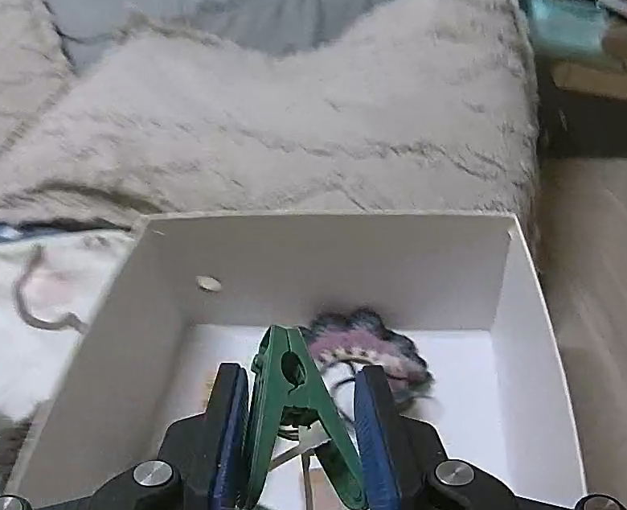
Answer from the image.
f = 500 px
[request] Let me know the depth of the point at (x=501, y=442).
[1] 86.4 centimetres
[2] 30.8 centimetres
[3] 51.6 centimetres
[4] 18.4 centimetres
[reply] [2] 30.8 centimetres
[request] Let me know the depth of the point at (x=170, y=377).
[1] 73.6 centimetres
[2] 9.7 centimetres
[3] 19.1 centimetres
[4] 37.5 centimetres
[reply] [4] 37.5 centimetres
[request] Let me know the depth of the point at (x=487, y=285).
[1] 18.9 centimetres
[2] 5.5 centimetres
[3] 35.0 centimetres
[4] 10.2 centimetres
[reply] [3] 35.0 centimetres
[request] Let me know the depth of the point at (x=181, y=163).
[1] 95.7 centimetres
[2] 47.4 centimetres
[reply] [2] 47.4 centimetres
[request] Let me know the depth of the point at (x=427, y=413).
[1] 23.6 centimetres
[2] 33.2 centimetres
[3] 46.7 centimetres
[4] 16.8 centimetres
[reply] [2] 33.2 centimetres
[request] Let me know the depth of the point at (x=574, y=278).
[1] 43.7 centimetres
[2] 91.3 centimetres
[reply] [1] 43.7 centimetres
